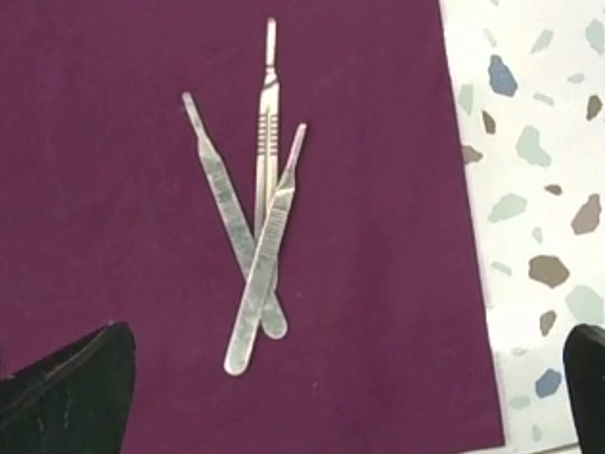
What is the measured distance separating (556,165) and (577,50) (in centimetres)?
5.8

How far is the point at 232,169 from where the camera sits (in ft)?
1.204

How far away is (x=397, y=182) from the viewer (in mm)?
368

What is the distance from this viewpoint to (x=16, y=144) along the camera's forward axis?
1.201 feet

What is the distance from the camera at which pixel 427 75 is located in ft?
1.203

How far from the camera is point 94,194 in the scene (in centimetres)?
36.7

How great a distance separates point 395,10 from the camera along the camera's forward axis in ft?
1.200

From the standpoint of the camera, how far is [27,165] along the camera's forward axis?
0.366 m

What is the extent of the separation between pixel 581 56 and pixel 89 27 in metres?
0.239

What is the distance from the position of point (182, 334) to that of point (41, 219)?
0.086 metres

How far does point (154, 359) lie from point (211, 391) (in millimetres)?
32

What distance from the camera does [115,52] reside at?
0.365m

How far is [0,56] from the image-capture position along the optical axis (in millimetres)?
365

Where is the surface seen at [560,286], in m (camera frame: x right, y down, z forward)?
(0.130, 0.030, 0.372)

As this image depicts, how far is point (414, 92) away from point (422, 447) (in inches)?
6.92

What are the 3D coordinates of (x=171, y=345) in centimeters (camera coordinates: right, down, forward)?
(-6.3, 5.8, 36.9)

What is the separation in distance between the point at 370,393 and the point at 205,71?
0.175 meters

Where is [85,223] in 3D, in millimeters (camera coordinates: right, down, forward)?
(-103, -2, 367)
